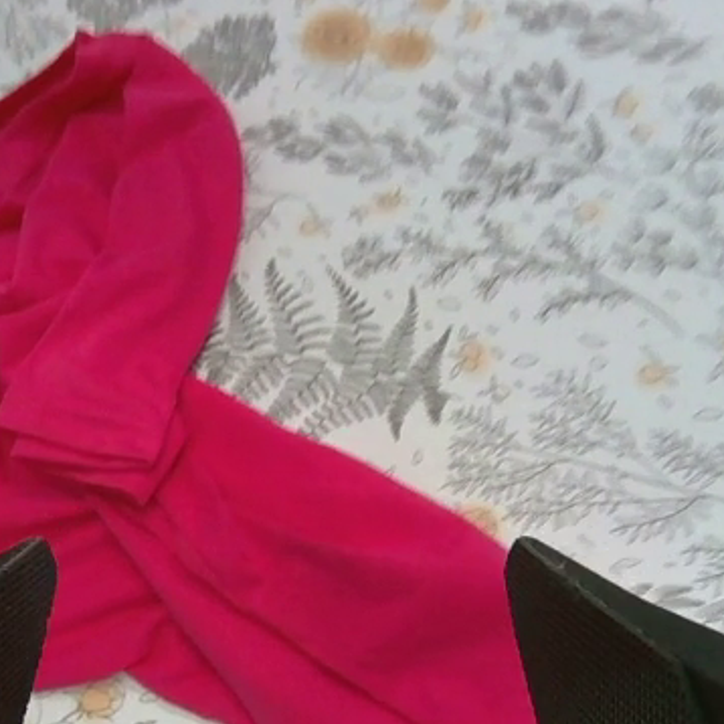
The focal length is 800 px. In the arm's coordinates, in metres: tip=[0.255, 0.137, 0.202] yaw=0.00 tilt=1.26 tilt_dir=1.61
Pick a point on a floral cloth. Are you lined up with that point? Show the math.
Floral cloth: at (589, 251)
Going straight down, the gripper lands at: (350, 669)
Error right in the picture ≈ 0.118 m
Error up in the picture ≈ 0.191 m
Picture right, in the arm's axes = (cos(yaw), sin(yaw)) = (cos(0.00), sin(0.00)) = (1.000, 0.000)
Picture up, in the arm's axes = (-sin(yaw), cos(yaw)) = (0.000, 1.000)
Move = error right × picture right + error up × picture up = 0.118 × (1.000, 0.000) + 0.191 × (0.000, 1.000) = (0.118, 0.191) m
Goal = tip + move = (0.255, 0.137) + (0.118, 0.191) = (0.373, 0.328) m
Distance to move = √(0.118² + 0.191²) = 0.225 m
Lined up (within 0.02 m)? 0.225 ≥ 0.02, so no
